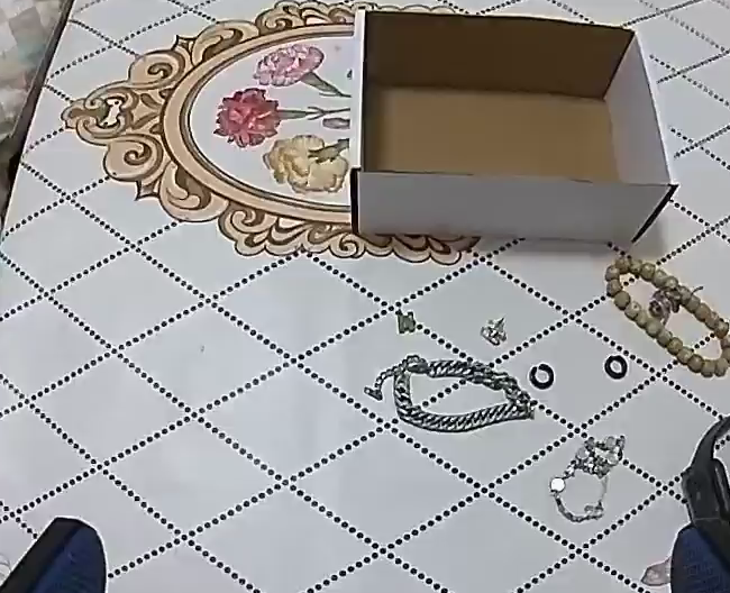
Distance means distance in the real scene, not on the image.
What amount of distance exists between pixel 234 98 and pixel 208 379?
0.195 meters

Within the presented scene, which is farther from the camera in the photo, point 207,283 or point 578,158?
point 578,158

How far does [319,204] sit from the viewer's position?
1.372 ft

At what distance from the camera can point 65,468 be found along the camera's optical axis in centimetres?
35.5

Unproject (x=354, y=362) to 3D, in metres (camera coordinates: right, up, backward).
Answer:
(-0.006, -0.036, -0.381)

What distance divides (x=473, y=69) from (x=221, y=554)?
0.334 meters

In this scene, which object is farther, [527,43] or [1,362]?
[527,43]

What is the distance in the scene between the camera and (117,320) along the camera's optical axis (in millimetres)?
389

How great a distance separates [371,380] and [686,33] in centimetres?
38.0

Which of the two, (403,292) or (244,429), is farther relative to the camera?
(403,292)

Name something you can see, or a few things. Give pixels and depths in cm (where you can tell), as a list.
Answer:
- patterned tablecloth (210, 458): 35.9 cm
- silver chain bracelet (454, 397)
- thin silver bracelet (586, 481)
- empty white cardboard box (508, 127): 43.9 cm
- wooden bead bracelet (673, 312)

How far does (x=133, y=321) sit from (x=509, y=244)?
0.228m

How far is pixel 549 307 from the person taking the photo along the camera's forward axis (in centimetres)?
39.4

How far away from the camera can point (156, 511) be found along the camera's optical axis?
0.347 meters

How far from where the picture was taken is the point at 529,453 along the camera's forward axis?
0.361 metres

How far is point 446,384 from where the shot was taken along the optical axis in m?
0.377

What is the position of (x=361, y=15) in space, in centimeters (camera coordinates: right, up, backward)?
(-0.3, 16.7, -38.6)

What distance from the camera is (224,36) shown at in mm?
472
